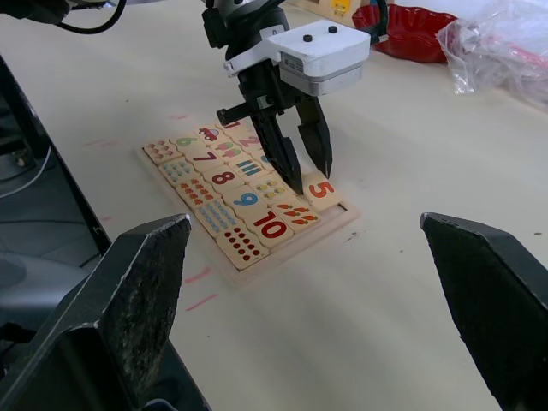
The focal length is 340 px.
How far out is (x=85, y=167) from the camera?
32.9 centimetres

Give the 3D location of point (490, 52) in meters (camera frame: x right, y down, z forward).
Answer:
(0.300, -0.215, 0.467)

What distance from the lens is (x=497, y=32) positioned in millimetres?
475

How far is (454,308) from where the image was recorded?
0.086 meters

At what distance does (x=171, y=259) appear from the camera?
0.086 meters

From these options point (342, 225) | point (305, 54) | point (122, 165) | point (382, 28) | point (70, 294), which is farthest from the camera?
point (122, 165)

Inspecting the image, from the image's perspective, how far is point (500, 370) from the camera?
0.069m

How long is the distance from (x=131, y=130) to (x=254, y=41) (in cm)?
20.6

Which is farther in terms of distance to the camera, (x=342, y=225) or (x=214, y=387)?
(x=342, y=225)

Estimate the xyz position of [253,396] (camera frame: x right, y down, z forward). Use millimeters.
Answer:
(-13, 107, 188)

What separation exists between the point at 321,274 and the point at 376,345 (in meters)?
0.060

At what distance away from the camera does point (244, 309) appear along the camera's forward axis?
0.741 feet

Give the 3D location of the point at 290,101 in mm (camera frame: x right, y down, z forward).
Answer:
(11, -80, 260)

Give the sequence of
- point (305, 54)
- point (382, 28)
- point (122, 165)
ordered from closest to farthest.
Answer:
point (305, 54), point (382, 28), point (122, 165)

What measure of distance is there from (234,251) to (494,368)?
0.202 metres

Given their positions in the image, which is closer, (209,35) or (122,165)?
(209,35)

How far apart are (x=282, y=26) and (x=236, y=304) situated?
20.0 centimetres

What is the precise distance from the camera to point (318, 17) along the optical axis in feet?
2.422

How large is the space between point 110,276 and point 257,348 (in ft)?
0.538

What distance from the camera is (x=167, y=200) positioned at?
0.297m

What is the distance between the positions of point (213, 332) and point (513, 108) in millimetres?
477

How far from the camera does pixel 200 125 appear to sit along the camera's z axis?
15.34 inches

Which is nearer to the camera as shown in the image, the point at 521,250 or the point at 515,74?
the point at 521,250
